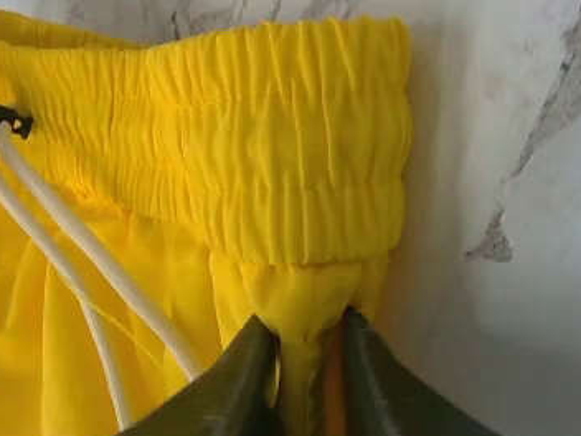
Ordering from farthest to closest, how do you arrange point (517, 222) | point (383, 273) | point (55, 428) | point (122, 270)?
point (55, 428) → point (122, 270) → point (383, 273) → point (517, 222)

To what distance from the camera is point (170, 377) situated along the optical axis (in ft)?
0.60

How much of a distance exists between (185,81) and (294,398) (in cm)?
7.6

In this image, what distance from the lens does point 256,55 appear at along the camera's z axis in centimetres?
13.7

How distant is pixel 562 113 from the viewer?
0.377 ft

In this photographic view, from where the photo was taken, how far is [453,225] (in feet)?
0.45

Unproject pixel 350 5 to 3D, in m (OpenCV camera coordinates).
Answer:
(0.015, -0.052, 0.158)

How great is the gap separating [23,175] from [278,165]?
94mm

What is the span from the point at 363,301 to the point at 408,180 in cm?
2.9

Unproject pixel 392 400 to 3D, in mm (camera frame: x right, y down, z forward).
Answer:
(15, 26, 92)

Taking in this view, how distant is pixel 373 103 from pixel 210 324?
0.249 ft

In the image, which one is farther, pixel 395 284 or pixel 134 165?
pixel 134 165

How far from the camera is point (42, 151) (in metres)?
0.21

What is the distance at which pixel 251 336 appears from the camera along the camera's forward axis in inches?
4.89

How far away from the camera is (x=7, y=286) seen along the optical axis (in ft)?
0.74

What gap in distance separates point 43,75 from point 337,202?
11.5 centimetres

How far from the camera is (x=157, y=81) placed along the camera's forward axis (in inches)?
6.48

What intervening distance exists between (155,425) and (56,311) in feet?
0.43

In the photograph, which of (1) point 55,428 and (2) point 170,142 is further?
(1) point 55,428

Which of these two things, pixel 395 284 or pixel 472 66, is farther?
pixel 395 284

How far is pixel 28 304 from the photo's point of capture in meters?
0.22

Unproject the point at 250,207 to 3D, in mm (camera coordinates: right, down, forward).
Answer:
(-8, -2, 139)

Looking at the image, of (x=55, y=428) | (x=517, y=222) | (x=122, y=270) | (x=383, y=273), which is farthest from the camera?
(x=55, y=428)
